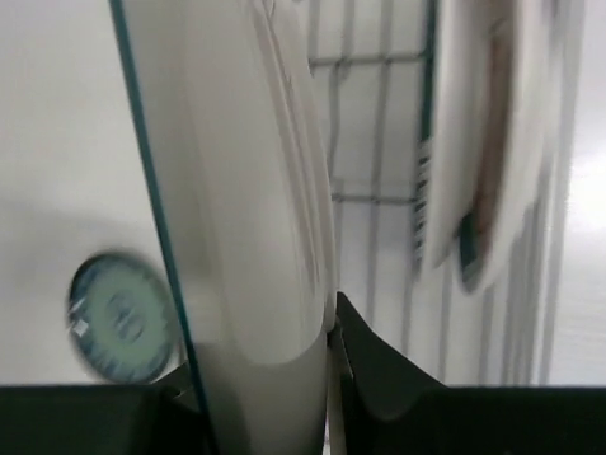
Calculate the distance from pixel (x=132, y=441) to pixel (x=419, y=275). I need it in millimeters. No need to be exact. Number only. 392
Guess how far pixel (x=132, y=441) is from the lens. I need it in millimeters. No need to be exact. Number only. 33
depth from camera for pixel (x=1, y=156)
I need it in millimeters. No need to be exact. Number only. 590
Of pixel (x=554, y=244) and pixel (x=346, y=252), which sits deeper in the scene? pixel (x=346, y=252)
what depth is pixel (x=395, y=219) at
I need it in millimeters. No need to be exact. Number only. 413
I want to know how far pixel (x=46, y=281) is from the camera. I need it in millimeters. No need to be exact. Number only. 577
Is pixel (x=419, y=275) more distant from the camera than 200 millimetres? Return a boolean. true
